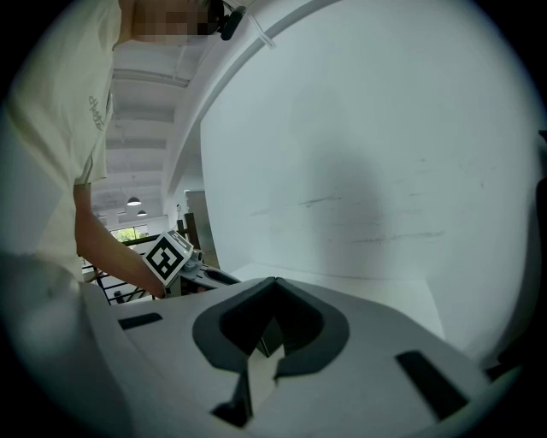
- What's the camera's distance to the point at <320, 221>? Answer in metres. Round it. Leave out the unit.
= 0.44
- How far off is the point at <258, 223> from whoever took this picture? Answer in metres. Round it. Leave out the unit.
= 0.65
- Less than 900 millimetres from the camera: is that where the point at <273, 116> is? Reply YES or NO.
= YES
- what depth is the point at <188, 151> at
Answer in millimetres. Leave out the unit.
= 1522
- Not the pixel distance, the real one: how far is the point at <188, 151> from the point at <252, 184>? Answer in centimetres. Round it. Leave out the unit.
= 161
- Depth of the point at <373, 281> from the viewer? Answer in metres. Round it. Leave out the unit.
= 0.32
